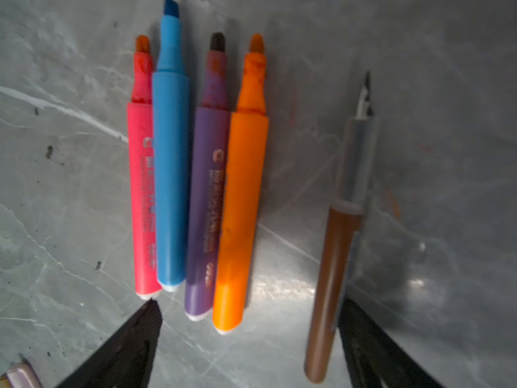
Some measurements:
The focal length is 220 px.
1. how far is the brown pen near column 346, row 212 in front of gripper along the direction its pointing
About 0.006 metres along the axis.
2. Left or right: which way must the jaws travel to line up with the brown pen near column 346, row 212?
Right, as far as I can tell.
